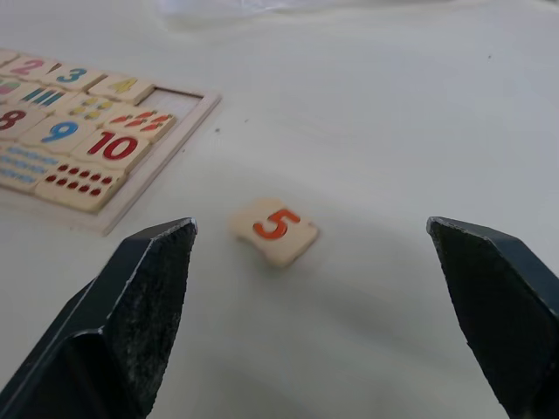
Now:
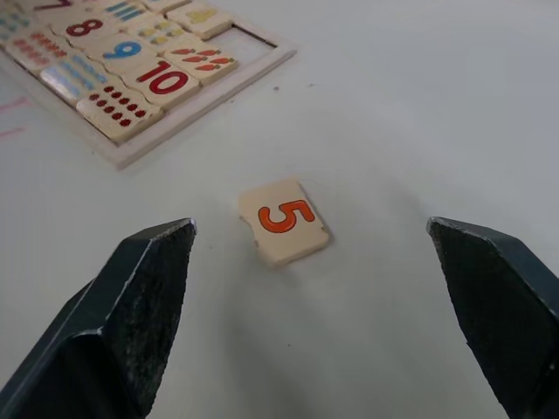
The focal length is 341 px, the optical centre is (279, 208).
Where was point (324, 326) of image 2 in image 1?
[345, 296]
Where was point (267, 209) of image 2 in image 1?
[259, 224]
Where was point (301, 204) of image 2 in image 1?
[285, 212]
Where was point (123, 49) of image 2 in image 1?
[59, 130]
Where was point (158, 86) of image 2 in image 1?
[112, 154]
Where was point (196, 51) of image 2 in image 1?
[134, 116]
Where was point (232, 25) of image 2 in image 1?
[155, 88]
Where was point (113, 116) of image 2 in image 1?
[80, 190]
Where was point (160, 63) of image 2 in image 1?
[103, 134]
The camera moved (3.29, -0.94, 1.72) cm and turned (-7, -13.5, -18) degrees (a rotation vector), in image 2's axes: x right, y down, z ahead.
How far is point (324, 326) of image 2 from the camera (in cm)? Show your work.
Match in image 1: (345, 296)
Lens distortion: small
With the camera's turn undone = (345, 296) rotated by (7, 13.5, 18) degrees = (403, 287)
Disparity in x = 403 − 324 = 79 px
Pixels from centre = 403 − 279 = 124 px
Depth = (focal length × move right − pixels from centre × move ahead) ÷ disparity = (341 × 3.29 − 124 × 1.72) ÷ 79 = (1121.89 − 213.28) ÷ 79 = 908.61 ÷ 79 = 11.5 cm
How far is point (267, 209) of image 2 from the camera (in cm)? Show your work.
Match in image 1: (259, 224)
Lens distortion: small
With the camera's turn undone = (259, 224) rotated by (7, 13.5, 18) degrees = (341, 188)
Disparity in x = 341 − 267 = 74 px
Pixels from centre = 341 − 279 = 62 px
Depth = (focal length × move right − pixels from centre × move ahead) ÷ disparity = (341 × 3.29 − 62 × 1.72) ÷ 74 = (1121.89 − 106.64) ÷ 74 = 1015.25 ÷ 74 = 13.7 cm
